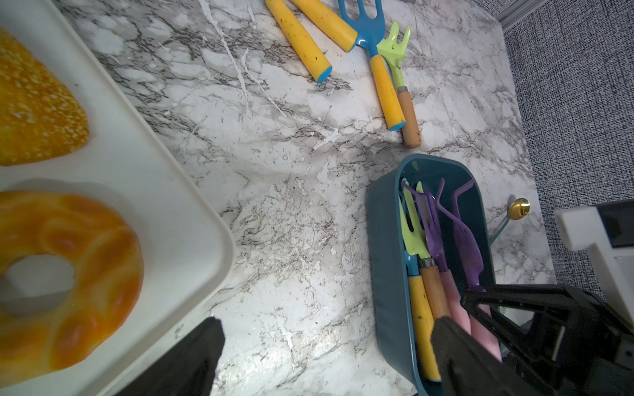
To slide the doughnut near [67, 226] horizontally in the image until it touches the wooden handle near [410, 131], which way does the doughnut near [67, 226] move, left or right?

right

If a spotlight sweeping sideways lit the wooden handle near [410, 131] first and then the doughnut near [67, 226], which way was it moving, left or right?

left

If a scanner read this picture from top to bottom, which of the wooden handle near [410, 131] or the doughnut near [67, 226] would get scanned last?

the doughnut

Picture a shutter sliding up over the image from the bottom. Which gets covered first: the wooden handle near [410, 131] or the doughnut near [67, 226]?

the doughnut

